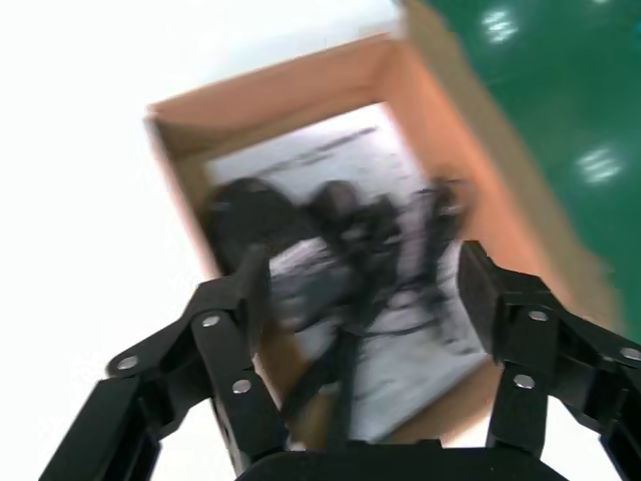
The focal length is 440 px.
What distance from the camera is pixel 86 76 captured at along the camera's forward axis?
0.987 ft

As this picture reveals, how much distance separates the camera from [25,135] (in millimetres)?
280

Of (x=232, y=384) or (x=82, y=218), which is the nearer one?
(x=232, y=384)

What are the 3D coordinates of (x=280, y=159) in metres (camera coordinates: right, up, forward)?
(-0.028, 0.058, 0.315)

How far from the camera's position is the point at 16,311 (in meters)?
0.251

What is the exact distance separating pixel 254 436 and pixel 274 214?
19.7cm

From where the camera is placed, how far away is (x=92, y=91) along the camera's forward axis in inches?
11.77

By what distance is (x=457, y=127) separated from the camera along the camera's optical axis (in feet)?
0.953

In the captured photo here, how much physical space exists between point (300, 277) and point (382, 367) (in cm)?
8.9

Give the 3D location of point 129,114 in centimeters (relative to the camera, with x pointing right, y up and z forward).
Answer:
(-12.9, 8.5, 30.1)

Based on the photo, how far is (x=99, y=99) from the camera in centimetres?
29.9

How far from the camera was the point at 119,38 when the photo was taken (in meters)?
0.315

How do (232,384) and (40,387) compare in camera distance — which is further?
(40,387)

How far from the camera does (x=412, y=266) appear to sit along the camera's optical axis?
1.000ft

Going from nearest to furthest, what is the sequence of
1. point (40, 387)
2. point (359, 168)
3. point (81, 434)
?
point (81, 434)
point (40, 387)
point (359, 168)

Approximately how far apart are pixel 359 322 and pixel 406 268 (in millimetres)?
53

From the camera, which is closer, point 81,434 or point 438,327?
point 81,434

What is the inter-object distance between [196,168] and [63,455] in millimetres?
239

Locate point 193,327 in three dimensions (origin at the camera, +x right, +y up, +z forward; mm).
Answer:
(-31, -22, 110)

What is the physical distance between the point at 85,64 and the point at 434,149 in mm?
250

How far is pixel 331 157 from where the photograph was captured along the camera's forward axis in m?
0.324

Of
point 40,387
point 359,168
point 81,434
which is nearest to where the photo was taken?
point 81,434

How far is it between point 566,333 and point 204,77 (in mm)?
298
